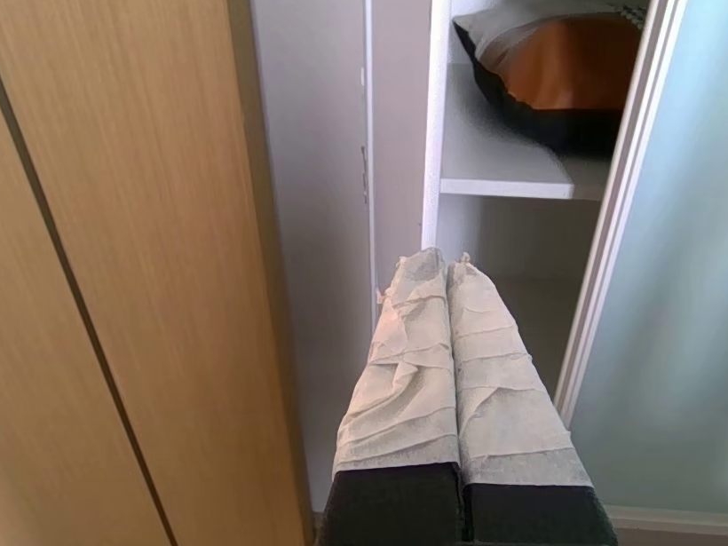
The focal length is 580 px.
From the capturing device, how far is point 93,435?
58.7cm

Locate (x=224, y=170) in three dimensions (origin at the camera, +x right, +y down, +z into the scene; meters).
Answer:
(-0.097, -0.071, 0.410)

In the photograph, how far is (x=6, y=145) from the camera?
0.411 m

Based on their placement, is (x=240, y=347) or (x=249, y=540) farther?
(x=249, y=540)

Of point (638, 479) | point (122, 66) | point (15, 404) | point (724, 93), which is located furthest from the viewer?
point (638, 479)

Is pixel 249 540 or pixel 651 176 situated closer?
pixel 651 176

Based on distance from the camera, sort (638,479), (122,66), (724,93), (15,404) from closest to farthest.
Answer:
(122,66) < (724,93) < (15,404) < (638,479)

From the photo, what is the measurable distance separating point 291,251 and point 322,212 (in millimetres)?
55

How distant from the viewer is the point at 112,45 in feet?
1.205

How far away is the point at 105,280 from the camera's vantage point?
475 millimetres

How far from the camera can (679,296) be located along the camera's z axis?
579mm

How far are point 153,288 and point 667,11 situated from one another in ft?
1.304

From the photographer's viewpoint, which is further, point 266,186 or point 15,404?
point 15,404

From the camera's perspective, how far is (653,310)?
0.592 m

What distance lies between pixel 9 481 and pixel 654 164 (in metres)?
0.737

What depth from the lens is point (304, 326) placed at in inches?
24.51

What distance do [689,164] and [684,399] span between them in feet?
0.992

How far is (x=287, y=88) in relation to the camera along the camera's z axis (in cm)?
48.2

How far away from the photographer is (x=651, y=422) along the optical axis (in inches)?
26.97

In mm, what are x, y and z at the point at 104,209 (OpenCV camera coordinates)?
(-191, -47, 435)

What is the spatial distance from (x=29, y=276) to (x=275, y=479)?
12.15 inches

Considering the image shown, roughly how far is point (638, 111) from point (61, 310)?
1.506 feet

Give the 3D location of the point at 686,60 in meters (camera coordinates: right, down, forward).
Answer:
(0.256, -0.168, 0.455)
